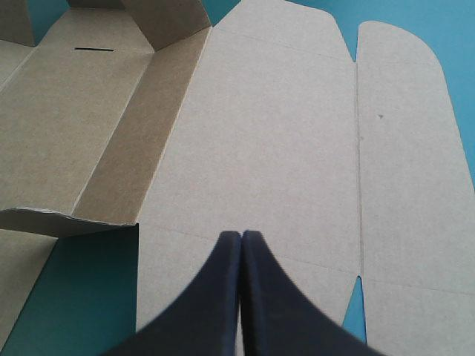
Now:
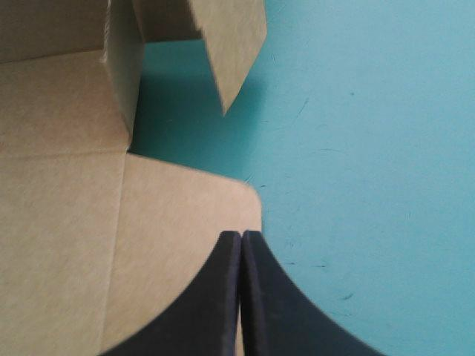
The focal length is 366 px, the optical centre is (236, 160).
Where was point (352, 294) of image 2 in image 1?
out of view
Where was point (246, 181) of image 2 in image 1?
hidden
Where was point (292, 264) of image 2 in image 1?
hidden
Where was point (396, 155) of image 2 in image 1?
[411, 252]
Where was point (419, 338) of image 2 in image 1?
out of view
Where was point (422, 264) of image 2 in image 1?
out of view
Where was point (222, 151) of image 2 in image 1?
hidden
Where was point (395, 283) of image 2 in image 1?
out of view
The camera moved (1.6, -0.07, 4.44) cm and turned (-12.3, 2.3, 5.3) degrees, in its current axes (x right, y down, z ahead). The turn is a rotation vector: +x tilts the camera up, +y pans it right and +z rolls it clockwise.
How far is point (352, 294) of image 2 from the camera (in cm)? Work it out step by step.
Match in image 1: out of view, so can't triangulate
Depth ≈ 23.4 cm
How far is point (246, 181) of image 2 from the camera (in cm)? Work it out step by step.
Match in image 1: hidden, so can't triangulate
Depth ≈ 27.1 cm
